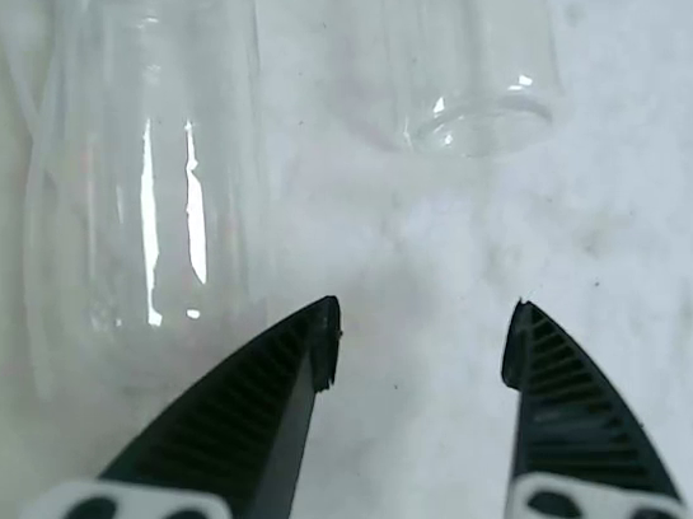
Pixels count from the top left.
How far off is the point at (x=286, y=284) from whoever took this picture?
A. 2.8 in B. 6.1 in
B
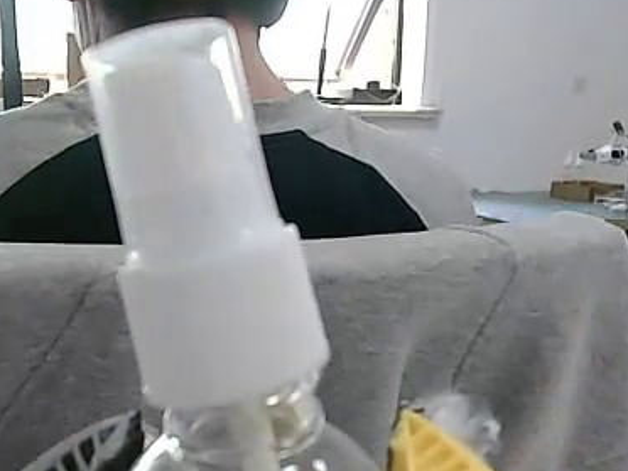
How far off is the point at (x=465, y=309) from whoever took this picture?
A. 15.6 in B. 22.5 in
A
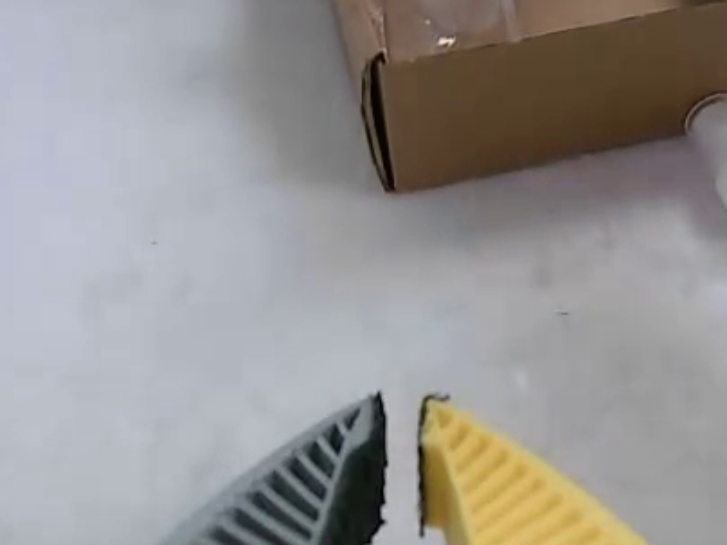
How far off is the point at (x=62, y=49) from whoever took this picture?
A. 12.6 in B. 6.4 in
A
